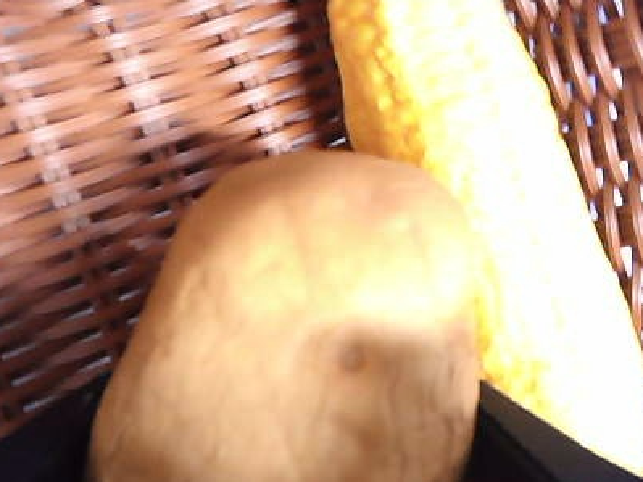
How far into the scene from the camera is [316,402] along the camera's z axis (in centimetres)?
9.7

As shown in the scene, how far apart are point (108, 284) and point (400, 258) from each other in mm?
89

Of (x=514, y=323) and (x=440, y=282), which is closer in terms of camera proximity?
(x=440, y=282)

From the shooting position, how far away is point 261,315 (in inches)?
3.82

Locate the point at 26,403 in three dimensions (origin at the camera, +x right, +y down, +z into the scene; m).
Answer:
(-0.066, 0.036, 0.161)

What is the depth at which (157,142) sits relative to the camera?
0.553ft

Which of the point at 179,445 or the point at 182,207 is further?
the point at 182,207

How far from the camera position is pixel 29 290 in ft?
0.524

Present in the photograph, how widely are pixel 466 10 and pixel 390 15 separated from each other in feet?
0.059

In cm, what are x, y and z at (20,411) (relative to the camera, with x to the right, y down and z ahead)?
(-6.7, 3.8, 15.9)

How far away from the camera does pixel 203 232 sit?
103mm

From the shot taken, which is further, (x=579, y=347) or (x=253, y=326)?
(x=579, y=347)

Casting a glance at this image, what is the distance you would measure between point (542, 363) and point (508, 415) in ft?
0.162

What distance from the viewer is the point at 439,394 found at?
0.102 m

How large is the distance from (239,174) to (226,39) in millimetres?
74

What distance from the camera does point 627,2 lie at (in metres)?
0.187

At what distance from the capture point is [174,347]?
0.320ft

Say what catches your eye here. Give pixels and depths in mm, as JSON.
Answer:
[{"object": "potato", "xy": [294, 390], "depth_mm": 97}, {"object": "corn", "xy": [476, 181], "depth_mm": 159}]
